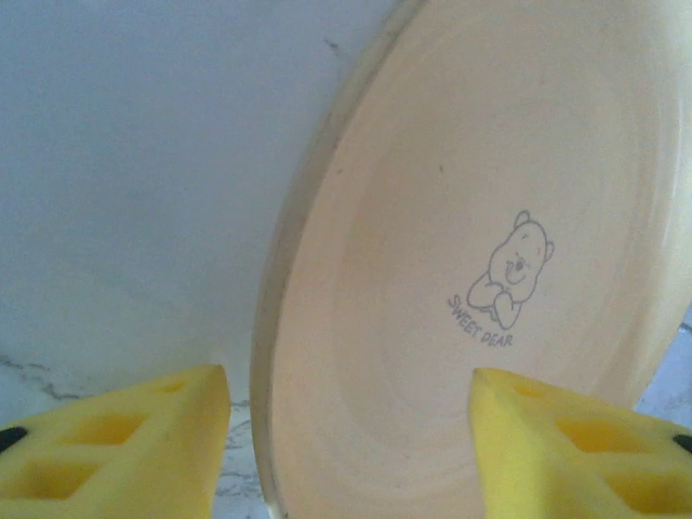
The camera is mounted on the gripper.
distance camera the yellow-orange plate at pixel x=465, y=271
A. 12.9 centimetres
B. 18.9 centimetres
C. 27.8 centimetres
A.
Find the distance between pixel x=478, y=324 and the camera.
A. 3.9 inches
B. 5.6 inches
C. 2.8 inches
B.
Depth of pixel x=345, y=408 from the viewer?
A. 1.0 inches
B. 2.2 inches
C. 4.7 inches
C.
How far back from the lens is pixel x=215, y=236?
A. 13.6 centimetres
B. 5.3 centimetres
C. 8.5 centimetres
C.
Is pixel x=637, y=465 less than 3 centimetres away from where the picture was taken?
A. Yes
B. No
B.
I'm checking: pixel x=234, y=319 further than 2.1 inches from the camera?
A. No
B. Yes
B.
